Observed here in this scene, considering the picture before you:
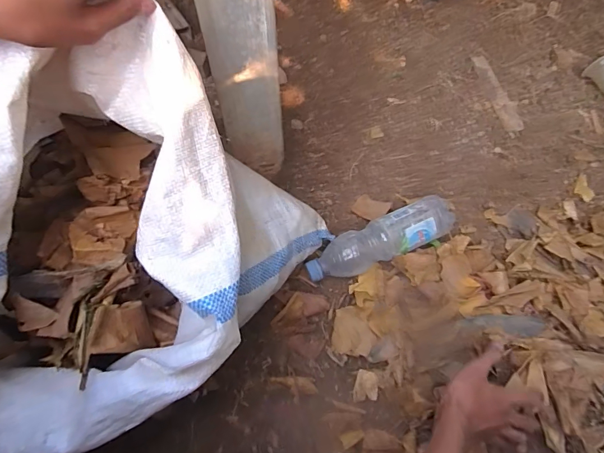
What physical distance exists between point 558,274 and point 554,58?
52.2 centimetres

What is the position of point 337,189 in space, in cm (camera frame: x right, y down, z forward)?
(6.4, -6.4, 69.0)

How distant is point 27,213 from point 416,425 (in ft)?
1.74

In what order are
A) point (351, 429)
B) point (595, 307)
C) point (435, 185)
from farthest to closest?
1. point (435, 185)
2. point (595, 307)
3. point (351, 429)

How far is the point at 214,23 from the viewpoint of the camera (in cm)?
37.7

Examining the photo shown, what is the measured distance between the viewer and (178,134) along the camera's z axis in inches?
12.29

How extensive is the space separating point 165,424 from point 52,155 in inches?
14.12

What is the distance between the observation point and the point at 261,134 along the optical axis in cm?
52.2

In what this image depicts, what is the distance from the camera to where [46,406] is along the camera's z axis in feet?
1.28

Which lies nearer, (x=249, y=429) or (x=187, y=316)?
(x=187, y=316)

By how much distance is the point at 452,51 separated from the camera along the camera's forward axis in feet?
2.71

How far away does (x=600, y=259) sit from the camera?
590 millimetres

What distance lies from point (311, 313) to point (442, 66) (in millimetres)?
581

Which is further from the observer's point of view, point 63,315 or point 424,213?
point 424,213

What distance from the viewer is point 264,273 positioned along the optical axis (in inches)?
18.84

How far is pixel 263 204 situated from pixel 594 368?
49.3cm

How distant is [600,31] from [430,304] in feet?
2.57

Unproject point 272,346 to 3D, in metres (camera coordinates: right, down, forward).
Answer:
(-0.041, 0.170, 0.558)

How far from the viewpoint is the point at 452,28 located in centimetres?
86.0

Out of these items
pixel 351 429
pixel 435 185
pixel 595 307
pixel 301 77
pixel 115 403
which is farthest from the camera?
pixel 301 77

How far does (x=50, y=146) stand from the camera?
1.593 ft

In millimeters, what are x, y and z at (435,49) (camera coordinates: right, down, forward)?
(284, -376, 829)

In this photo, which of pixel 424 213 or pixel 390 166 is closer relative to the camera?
pixel 424 213
